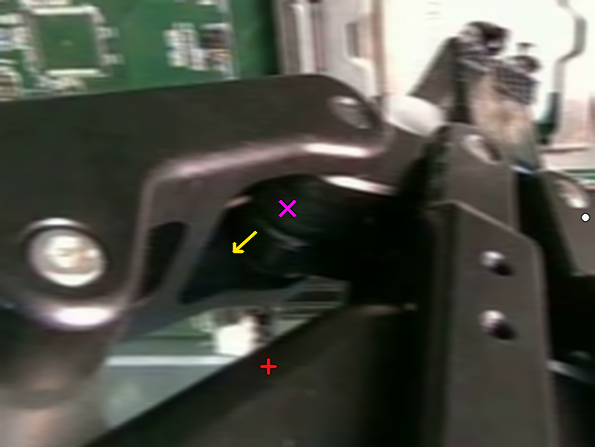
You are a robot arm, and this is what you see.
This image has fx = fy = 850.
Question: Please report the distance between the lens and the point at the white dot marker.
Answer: 118mm

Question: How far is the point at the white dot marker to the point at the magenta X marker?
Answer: 43mm

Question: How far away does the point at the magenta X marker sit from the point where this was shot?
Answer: 113mm

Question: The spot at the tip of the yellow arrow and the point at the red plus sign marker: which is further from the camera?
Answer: the spot at the tip of the yellow arrow

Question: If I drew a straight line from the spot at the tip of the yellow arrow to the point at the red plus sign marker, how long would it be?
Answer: 36mm

